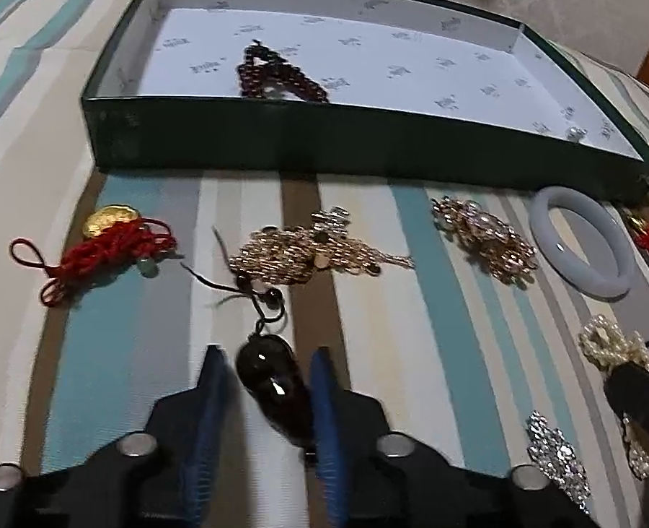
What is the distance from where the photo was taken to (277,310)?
0.146 metres

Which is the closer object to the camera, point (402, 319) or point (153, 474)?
point (153, 474)

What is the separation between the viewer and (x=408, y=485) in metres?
0.070

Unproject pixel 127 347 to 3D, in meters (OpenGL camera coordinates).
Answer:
(-0.060, -0.026, -0.125)

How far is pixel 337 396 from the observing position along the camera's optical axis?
9.9 cm

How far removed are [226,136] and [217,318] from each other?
75mm

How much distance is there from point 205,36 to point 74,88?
0.102 m

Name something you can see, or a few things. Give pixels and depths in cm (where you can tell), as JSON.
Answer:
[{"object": "green box", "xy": [342, 147], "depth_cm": 18.5}, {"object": "dark pendant", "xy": [275, 389], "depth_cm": 11.6}, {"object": "gold charm", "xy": [111, 248], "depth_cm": 13.7}, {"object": "dark red bead bracelet", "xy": [280, 75]}]

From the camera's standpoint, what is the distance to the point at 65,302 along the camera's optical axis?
12.9 cm

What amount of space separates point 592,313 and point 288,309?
0.139m

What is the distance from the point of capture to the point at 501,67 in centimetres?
34.0

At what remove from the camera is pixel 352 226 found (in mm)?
177

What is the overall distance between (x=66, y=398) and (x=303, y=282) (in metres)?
0.087

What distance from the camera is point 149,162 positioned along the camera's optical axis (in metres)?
0.172

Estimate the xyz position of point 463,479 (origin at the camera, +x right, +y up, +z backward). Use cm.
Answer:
(2.7, -4.0, -7.3)

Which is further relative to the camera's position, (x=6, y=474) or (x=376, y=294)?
(x=376, y=294)

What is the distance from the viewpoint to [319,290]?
0.508ft
